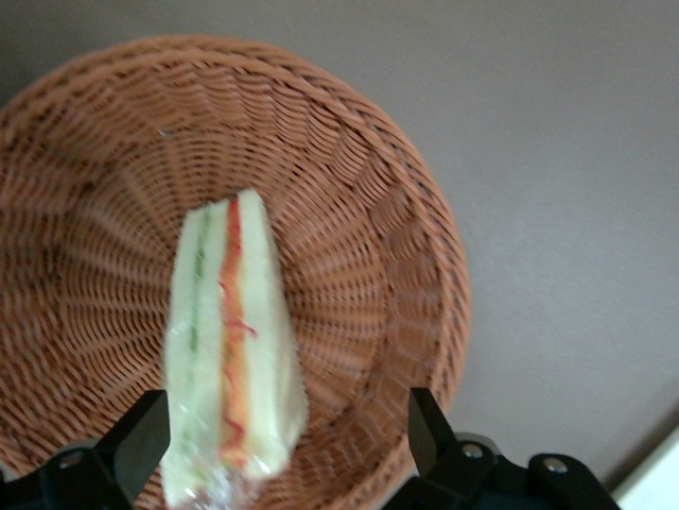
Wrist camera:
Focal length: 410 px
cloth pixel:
Not in this picture.
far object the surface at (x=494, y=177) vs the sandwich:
surface at (x=494, y=177)
